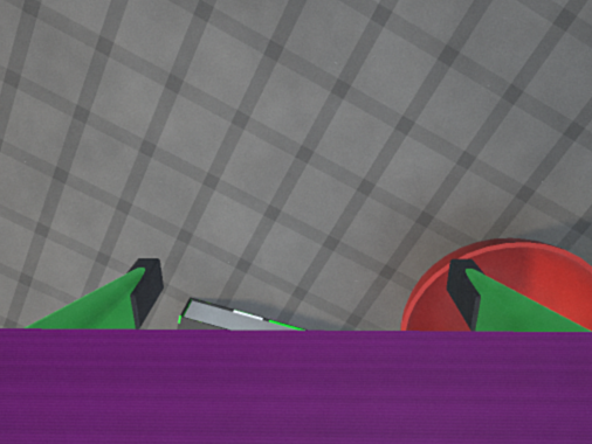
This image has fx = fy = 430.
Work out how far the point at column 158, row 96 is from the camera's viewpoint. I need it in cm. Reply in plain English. Measured from the camera, the point at column 158, row 96 is 28 cm away.
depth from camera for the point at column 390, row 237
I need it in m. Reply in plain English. In this image, the depth of the point at column 390, row 237 is roughly 0.31 m.
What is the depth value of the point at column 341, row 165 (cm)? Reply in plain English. The z-distance from the camera to the point at column 341, row 165 is 29 cm.
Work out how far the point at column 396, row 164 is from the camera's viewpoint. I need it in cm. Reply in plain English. The point at column 396, row 164 lies at roughly 29 cm from the camera.
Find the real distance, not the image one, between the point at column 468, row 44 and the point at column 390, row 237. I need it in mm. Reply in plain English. The point at column 468, row 44 and the point at column 390, row 237 are 132 mm apart.
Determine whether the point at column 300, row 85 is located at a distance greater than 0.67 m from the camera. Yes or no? no
